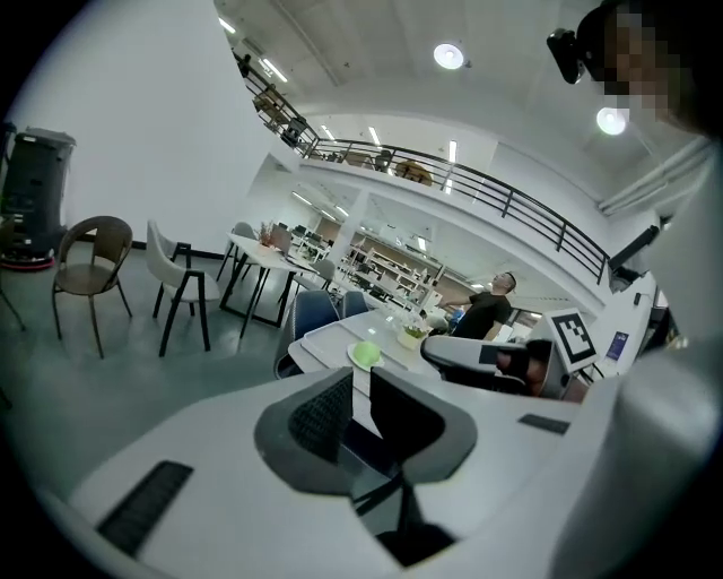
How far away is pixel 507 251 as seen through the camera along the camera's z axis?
2361mm

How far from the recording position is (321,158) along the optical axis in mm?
3830

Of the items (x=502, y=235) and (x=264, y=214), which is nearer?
(x=502, y=235)

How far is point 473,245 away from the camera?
11.048 ft

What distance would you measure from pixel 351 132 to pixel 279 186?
250.8 centimetres

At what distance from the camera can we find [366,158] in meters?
3.455

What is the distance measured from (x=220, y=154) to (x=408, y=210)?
336.2 cm

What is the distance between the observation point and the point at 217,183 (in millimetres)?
1701

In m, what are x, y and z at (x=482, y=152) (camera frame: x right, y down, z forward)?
(2.434, -2.648, 2.429)

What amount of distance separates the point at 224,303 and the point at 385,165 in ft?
12.656

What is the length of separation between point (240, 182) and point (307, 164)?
2.289 m

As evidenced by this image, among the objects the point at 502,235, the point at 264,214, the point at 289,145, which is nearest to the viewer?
the point at 502,235

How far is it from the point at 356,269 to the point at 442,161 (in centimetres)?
285.6

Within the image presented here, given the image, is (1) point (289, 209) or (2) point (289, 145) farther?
(1) point (289, 209)

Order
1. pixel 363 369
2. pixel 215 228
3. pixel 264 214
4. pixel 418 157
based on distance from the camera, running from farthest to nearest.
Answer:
pixel 264 214
pixel 418 157
pixel 215 228
pixel 363 369

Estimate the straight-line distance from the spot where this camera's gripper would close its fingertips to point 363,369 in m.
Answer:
0.470

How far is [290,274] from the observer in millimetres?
1567

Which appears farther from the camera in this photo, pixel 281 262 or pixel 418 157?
pixel 418 157

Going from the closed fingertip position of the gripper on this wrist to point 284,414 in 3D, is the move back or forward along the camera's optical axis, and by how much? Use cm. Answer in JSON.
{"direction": "back", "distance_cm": 5.6}

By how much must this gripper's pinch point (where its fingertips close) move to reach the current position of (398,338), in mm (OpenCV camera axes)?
(222, 265, 877)

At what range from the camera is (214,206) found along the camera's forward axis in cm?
183.7

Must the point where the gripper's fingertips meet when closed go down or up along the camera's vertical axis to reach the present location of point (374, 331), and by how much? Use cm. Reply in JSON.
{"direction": "down", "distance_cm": 20.5}

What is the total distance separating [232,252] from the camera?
173.0 cm

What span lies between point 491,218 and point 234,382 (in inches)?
149.70

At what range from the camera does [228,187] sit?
1870 mm

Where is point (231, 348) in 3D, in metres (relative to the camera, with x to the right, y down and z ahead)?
(-0.997, 0.490, 1.098)

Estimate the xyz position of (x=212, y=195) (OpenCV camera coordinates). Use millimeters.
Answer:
(-1992, -1231, 1733)
